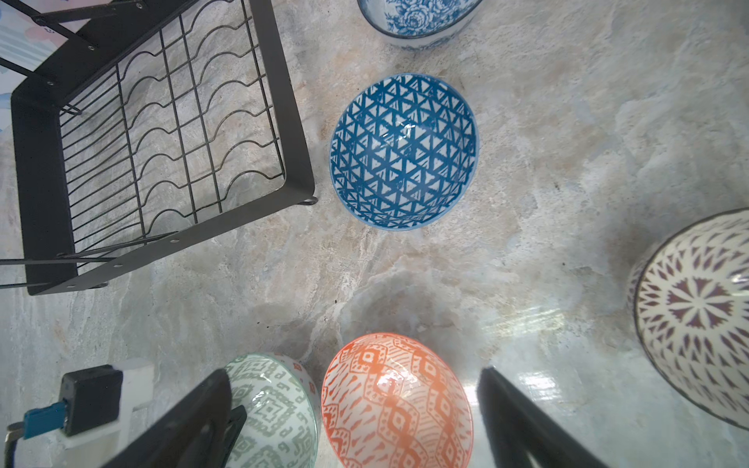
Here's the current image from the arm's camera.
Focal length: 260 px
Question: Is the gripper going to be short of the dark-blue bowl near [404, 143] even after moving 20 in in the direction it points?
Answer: No

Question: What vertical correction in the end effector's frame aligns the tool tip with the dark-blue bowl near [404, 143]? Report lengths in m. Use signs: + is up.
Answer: 0.047

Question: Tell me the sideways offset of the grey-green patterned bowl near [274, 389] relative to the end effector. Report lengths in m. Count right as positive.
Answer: -0.074

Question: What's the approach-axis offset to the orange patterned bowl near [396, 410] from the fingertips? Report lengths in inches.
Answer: 3.5

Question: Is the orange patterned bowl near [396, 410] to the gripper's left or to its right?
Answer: right

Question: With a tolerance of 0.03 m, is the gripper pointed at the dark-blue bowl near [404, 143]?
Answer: No

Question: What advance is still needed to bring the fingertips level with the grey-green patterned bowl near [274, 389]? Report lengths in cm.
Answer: 10.2

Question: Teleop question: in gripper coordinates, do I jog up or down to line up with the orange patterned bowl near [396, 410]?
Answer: down

